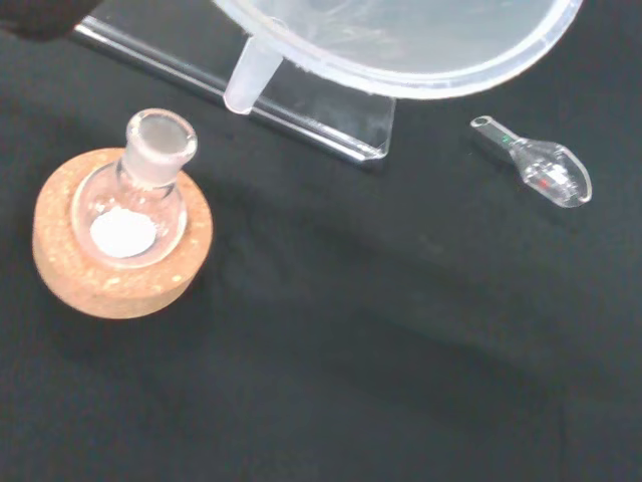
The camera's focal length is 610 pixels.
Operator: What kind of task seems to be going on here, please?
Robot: Handling chemistry lab equipment
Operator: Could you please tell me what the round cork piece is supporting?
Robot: A clear round-bottom glass flask with white material inside is resting on the cork piece.
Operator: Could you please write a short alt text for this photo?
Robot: Clear laboratory glassware, a cork ring and a translucent plastic funnel-like item over a black surface.
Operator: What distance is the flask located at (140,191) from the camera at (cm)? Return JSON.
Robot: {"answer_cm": 25.5}
